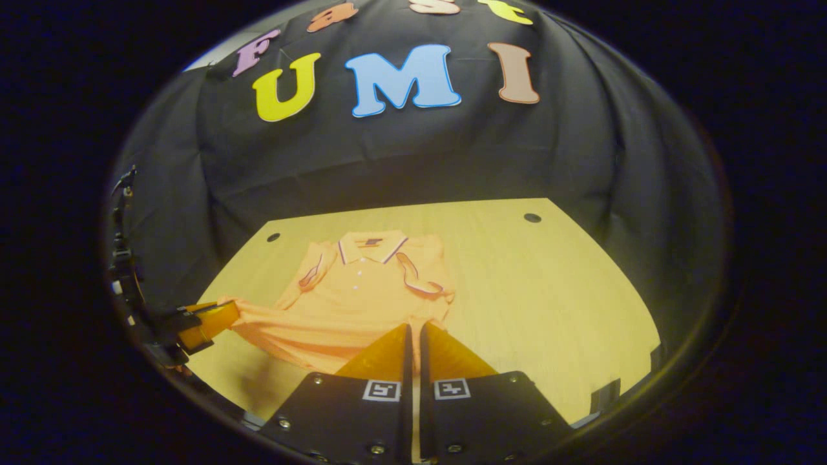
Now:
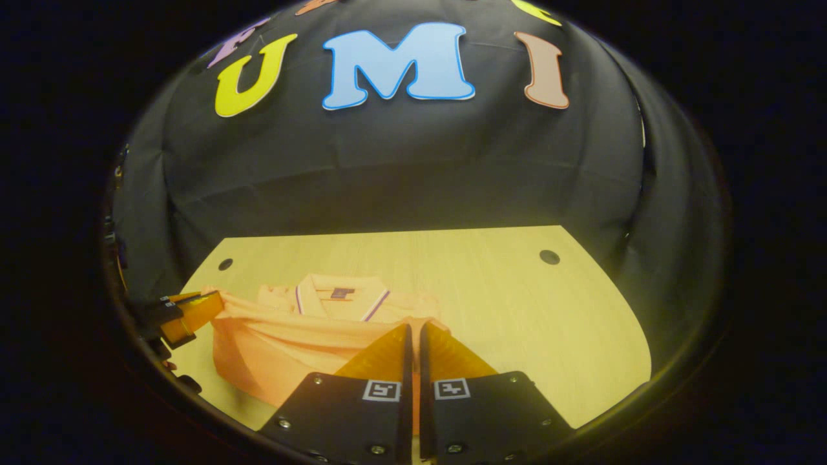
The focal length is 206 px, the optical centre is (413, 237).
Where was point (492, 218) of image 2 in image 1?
[486, 193]
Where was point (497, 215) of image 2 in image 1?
[490, 190]
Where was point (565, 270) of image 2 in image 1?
[545, 226]
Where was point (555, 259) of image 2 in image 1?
[537, 220]
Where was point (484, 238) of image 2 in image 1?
[479, 207]
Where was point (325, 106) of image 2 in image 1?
[355, 114]
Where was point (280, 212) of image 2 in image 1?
[319, 195]
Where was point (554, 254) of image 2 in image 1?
[536, 216]
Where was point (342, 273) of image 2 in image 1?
[373, 231]
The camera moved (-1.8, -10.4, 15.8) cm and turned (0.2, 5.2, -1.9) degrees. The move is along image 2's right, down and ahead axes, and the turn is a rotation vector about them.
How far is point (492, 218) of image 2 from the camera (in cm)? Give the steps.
Same point in image 1: (486, 193)
Lens distortion: too large to triangulate
Estimated depth ≈ 52.4 cm
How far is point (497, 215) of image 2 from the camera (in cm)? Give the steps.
Same point in image 1: (490, 190)
Lens distortion: too large to triangulate
Estimated depth ≈ 51.8 cm
